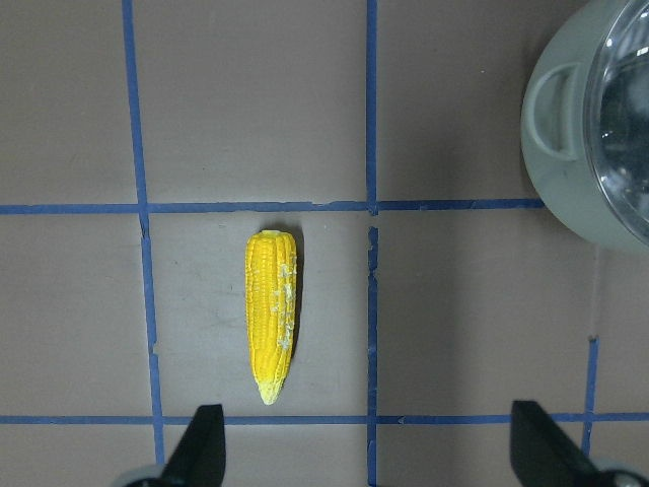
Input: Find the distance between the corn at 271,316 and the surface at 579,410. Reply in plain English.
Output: Between the corn at 271,316 and the surface at 579,410, the distance is 14.1 inches.
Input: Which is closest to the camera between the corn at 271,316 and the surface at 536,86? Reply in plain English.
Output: Looking at the corn at 271,316 and the surface at 536,86, what sits nearer the lens is the surface at 536,86.
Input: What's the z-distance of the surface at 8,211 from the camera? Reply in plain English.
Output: The surface at 8,211 has a depth from the camera of 19.4 inches.
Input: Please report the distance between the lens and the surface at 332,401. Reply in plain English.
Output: The z-distance from the camera to the surface at 332,401 is 20.5 inches.
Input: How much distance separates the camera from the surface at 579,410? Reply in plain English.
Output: Along the camera's viewing axis, the surface at 579,410 is 20.4 inches out.
